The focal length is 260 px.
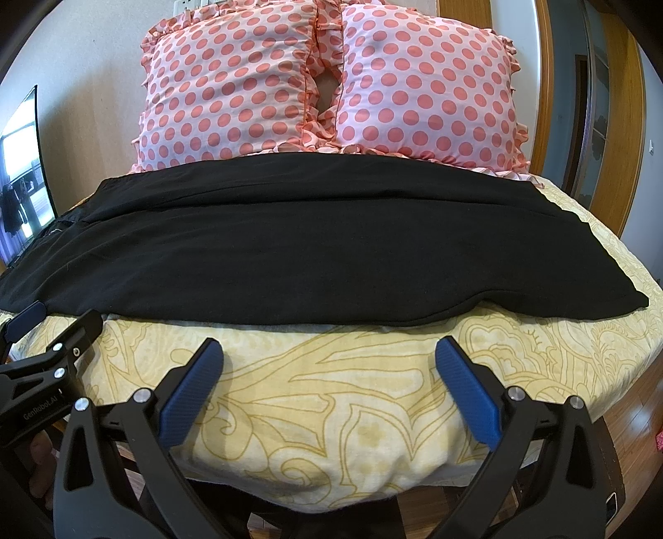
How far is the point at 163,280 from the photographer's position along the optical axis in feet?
0.484

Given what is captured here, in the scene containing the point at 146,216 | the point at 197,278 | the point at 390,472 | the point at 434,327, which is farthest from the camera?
the point at 146,216

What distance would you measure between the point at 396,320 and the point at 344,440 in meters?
0.063

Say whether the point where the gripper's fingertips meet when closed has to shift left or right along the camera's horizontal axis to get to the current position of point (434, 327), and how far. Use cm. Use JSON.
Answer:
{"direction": "right", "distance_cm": 5.4}

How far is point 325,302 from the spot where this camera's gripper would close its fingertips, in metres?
0.021

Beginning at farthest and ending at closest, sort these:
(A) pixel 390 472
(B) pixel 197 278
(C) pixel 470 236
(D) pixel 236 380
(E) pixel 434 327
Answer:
(C) pixel 470 236
(B) pixel 197 278
(E) pixel 434 327
(D) pixel 236 380
(A) pixel 390 472

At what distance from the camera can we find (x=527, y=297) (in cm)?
12.2

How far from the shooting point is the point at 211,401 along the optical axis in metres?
0.090

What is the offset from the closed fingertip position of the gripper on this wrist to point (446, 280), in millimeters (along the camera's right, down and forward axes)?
(67, -32, 10)

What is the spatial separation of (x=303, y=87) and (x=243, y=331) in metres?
0.476

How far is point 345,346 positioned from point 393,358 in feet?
0.077

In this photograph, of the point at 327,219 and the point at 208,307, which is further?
the point at 327,219

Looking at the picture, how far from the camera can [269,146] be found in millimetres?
412

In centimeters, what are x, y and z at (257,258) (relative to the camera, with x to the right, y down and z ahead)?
(-4.8, -1.0, 16.4)

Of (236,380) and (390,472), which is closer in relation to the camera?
(390,472)

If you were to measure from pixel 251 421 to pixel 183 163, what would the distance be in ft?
1.699

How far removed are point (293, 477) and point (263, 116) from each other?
495 millimetres

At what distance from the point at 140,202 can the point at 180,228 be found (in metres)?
0.117

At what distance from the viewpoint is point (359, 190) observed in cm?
23.2

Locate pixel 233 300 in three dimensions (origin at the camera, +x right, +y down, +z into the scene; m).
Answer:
(-0.054, 0.016, 0.135)

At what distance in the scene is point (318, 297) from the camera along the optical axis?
0.135m

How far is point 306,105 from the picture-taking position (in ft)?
1.364

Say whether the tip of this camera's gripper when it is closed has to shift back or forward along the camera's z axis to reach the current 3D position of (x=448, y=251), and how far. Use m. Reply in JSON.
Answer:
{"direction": "forward", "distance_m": 0.034}

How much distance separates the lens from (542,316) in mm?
121

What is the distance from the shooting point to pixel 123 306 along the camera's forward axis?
0.127 metres

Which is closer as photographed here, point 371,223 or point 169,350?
point 169,350

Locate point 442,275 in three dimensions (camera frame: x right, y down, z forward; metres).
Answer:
(0.068, 0.002, 0.143)
